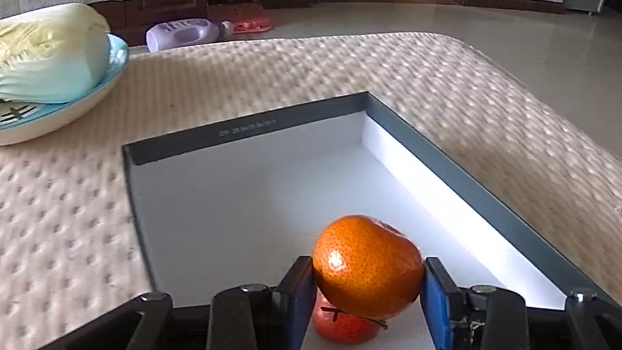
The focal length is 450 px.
Prompt: I'm curious how wide the orange mandarin is. Report lengths in cm.
Response: roughly 4 cm

Prompt: I'd like to know the distance between the grey-rimmed box near (244, 134) and the red fruit near (345, 326). Report lengths in cm.
Response: roughly 15 cm

Prompt: Depth check: which is nearer the camera, the quilted table cover or the napa cabbage?
Response: the quilted table cover

Prompt: What's the depth to the blue plate, in cm?
Response: roughly 27 cm

